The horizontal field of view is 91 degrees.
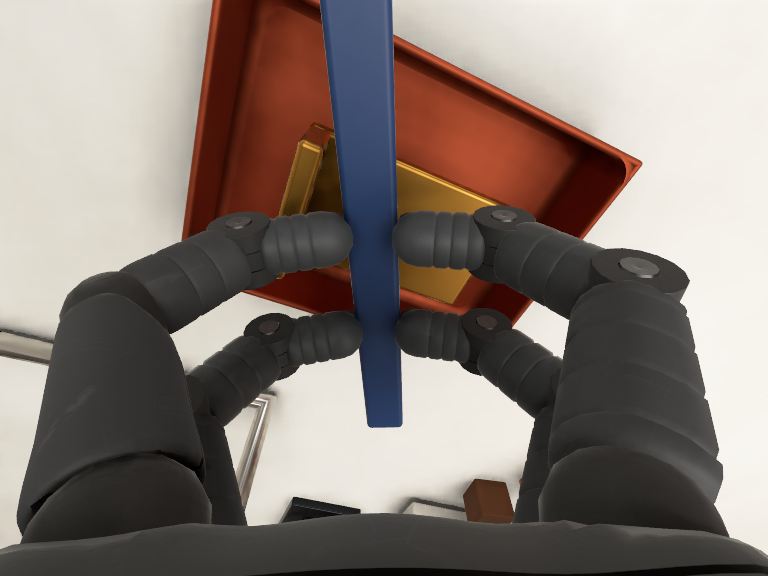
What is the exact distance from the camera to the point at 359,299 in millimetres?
127

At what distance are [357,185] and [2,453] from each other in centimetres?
41.4

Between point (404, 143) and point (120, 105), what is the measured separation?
0.417ft

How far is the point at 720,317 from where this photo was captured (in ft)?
0.79

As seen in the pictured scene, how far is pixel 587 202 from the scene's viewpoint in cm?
16.4

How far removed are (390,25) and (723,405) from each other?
365mm

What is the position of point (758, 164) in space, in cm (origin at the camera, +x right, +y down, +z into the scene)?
(18.4, -6.1, 18.5)

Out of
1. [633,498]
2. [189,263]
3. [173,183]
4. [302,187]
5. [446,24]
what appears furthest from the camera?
[173,183]

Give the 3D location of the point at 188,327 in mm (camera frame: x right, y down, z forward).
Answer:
(-125, 25, 241)

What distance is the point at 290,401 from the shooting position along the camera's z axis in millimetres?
283

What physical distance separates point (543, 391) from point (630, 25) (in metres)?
0.15

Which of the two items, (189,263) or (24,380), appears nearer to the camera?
(189,263)

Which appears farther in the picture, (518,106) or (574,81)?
(574,81)

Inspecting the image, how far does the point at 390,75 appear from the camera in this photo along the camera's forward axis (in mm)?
90

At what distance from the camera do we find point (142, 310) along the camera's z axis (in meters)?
0.07

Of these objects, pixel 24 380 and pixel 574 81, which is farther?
pixel 24 380

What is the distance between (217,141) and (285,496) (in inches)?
13.16

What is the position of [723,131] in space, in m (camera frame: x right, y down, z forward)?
(0.159, -0.073, 0.176)

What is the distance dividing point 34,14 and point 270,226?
14.9 cm

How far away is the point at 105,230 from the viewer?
20.1cm

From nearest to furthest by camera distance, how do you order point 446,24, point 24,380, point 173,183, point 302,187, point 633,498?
point 633,498 < point 302,187 < point 446,24 < point 173,183 < point 24,380

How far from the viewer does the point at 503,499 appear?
336mm

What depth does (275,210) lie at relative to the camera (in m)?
0.19
